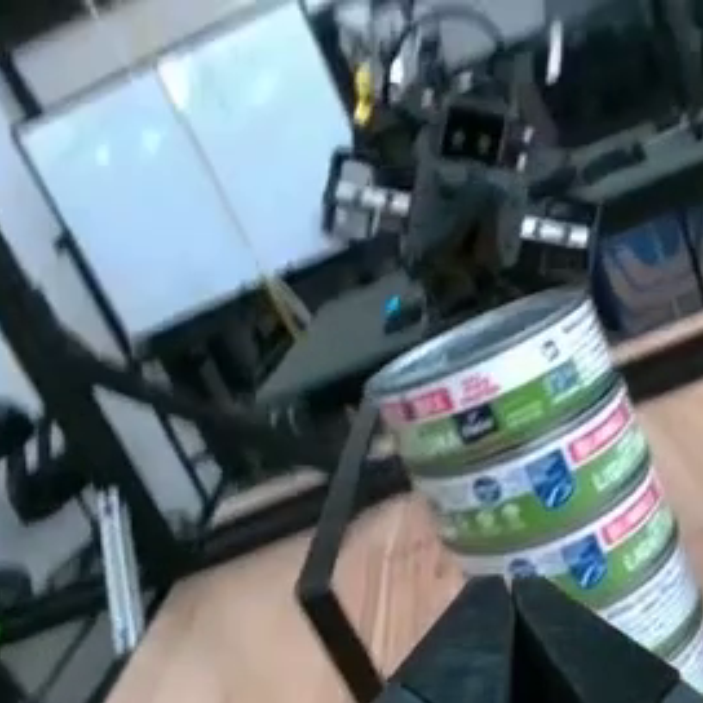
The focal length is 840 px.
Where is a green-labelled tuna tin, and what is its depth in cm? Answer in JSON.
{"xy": [500, 378], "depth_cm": 26.6}
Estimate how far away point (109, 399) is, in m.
0.761
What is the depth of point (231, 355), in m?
3.442
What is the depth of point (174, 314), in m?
3.188
